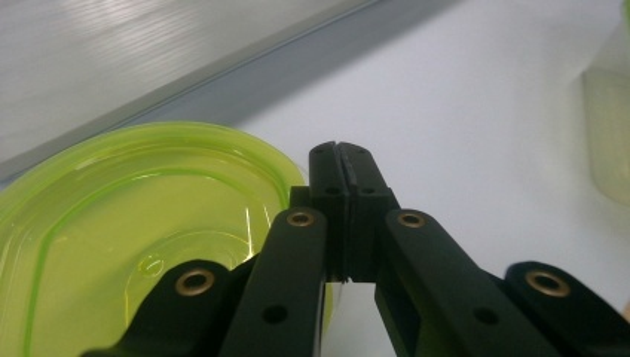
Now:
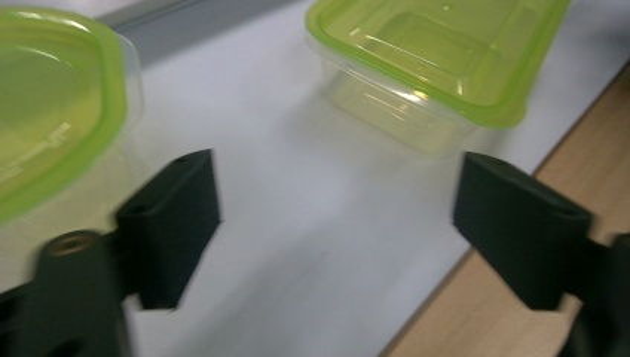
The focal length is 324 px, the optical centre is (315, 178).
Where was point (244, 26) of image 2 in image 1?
[292, 99]
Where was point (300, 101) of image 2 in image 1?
hidden
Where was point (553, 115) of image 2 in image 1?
out of view
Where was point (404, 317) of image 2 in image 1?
out of view
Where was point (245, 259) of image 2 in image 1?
out of view
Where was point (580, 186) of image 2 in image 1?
out of view
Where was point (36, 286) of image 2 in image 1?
on the gripper
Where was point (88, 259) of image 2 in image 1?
on the gripper
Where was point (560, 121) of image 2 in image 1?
out of view
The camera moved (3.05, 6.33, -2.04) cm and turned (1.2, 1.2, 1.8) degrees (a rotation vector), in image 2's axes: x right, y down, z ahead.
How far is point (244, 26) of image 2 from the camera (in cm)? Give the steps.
Same point in image 1: (292, 99)
Lens distortion: small
With the camera's turn undone = (292, 99) rotated by (-1.2, -1.2, -1.8) degrees = (283, 107)
Shift in y = 107 - 26 = 81 px
Pixels from centre = 107 - 178 = -71 px
Depth = (focal length * move down - pixels from centre * move ahead) / shift = (324 * 6.33 - (-71) * (-2.04)) / 81 = (2050.92 - 144.84) / 81 = 1906.08 / 81 = 23.5 cm
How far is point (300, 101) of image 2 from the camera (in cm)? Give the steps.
Same point in image 1: hidden, so can't triangulate
Depth by eye ~ 20.0 cm
